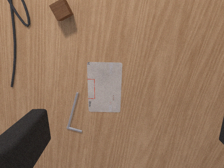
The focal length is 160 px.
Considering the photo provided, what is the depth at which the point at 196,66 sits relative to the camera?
24.6 cm

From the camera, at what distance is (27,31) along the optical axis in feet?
0.757

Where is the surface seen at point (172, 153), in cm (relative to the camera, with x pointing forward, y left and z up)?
(30.5, -11.4, -13.1)

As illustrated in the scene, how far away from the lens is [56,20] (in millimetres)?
226

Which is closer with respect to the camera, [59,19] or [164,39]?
[59,19]

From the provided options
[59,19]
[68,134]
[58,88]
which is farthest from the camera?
[68,134]

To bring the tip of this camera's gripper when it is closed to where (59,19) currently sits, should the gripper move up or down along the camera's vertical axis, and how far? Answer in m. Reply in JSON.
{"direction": "up", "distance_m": 0.106}

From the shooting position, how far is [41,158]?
31.2cm

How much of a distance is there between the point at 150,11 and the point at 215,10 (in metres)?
0.087

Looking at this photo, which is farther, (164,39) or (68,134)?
(68,134)

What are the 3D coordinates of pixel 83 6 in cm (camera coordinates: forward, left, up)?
(21.9, 3.9, 10.6)

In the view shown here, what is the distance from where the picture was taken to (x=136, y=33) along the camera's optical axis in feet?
0.756

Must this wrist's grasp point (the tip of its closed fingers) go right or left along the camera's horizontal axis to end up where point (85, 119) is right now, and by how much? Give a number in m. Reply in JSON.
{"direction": "left", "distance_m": 0.059}

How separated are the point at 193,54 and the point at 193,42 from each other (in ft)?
0.056

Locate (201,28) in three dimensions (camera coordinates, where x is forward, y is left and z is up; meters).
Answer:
(0.227, -0.126, 0.078)

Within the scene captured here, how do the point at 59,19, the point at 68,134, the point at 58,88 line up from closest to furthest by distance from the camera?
the point at 59,19, the point at 58,88, the point at 68,134

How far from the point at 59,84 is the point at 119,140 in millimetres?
147

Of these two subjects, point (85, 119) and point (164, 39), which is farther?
point (85, 119)

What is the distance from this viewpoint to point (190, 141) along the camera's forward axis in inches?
11.60

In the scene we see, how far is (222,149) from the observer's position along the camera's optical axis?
0.985 ft

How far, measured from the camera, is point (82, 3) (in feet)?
0.714

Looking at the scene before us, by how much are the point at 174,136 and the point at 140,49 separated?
17.1 centimetres

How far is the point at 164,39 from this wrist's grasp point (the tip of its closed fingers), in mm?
180

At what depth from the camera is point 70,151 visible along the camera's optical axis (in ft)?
1.001

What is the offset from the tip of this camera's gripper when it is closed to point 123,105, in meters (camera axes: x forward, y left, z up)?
(0.181, -0.008, -0.013)

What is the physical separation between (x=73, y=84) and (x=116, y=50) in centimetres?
8.6

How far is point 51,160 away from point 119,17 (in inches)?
11.32
